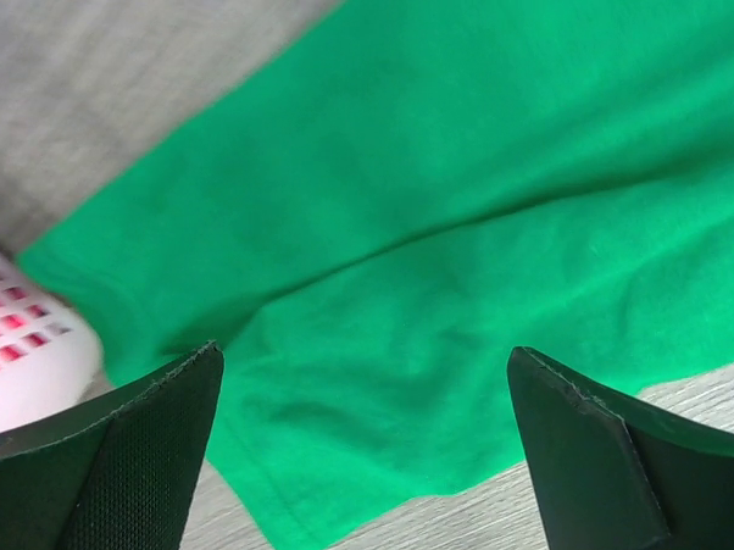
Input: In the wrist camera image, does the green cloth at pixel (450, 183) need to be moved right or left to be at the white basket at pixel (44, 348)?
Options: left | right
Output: left
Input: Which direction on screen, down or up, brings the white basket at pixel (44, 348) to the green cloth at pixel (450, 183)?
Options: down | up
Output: up
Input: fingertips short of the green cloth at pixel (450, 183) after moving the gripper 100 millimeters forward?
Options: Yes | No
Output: No
